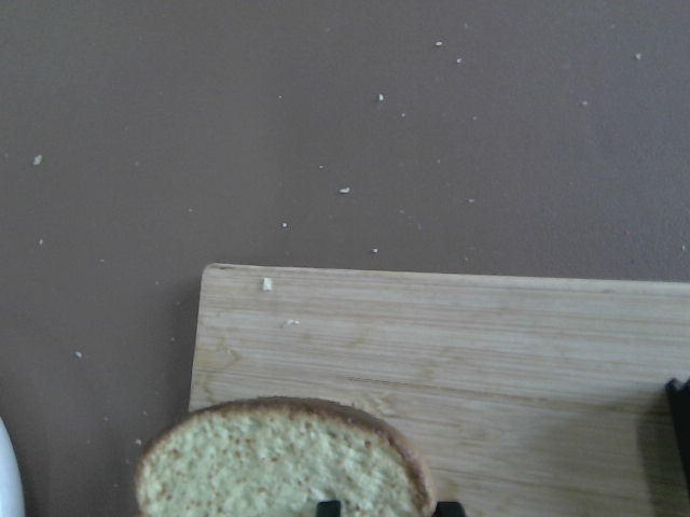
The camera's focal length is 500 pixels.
Q: Tell me whether point x=309, y=470 is closer to the camera than point x=605, y=28.
A: yep
Q: camera to point x=72, y=197 distance pls
A: 24 cm
Q: Please tell me the depth of point x=510, y=64 as seen from the camera.
A: 19 cm
